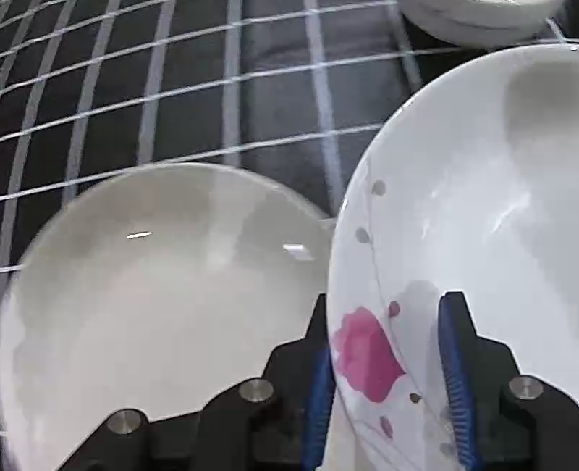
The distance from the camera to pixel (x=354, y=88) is 8.9 inches.
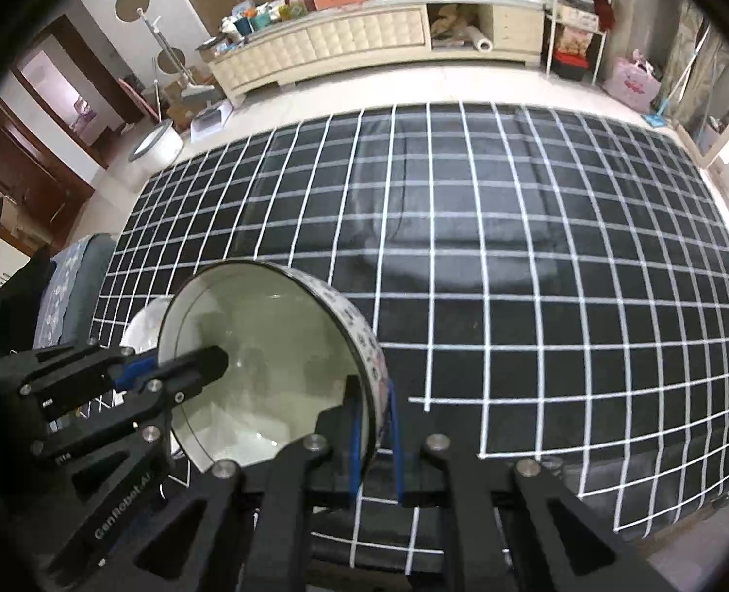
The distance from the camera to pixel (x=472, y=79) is 41.2 inches.
